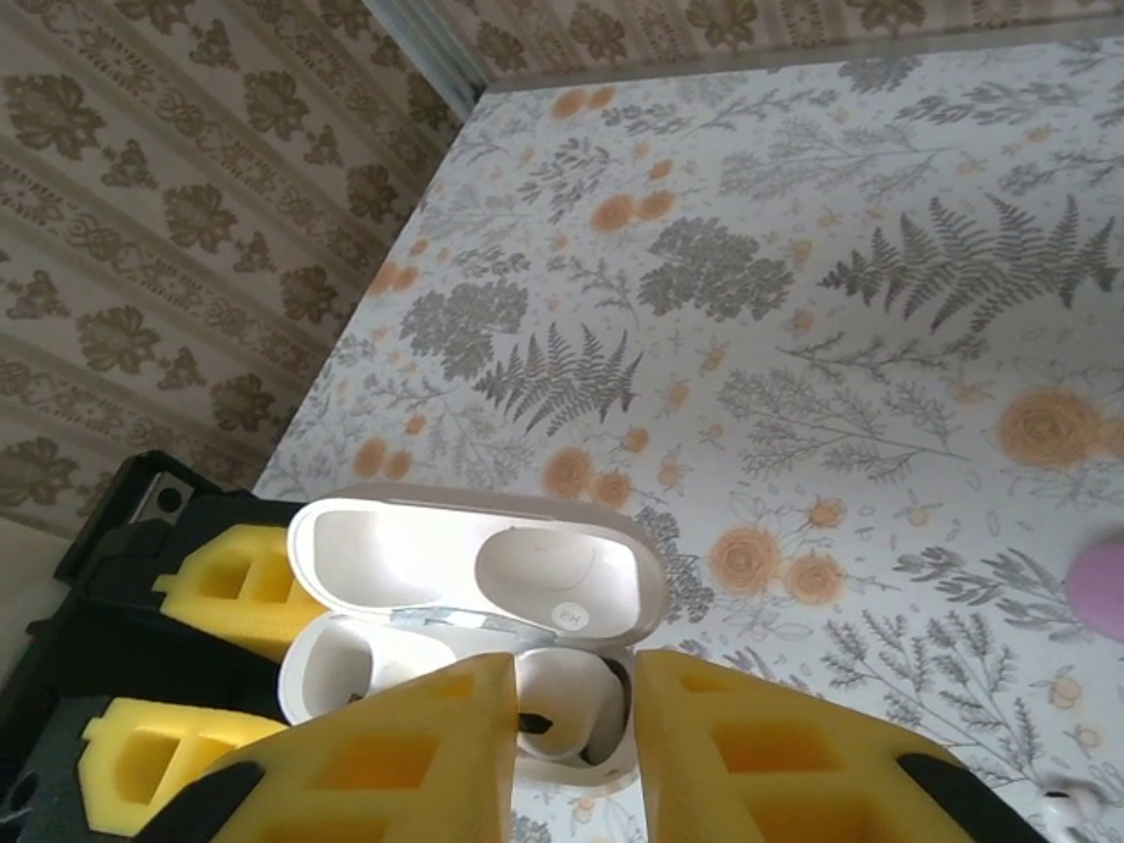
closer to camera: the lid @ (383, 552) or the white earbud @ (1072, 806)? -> the lid
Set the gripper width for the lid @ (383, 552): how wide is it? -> 2.1 cm
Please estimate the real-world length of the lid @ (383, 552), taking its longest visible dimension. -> 5.9 cm
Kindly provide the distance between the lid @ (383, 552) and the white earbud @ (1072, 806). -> 33.1 cm
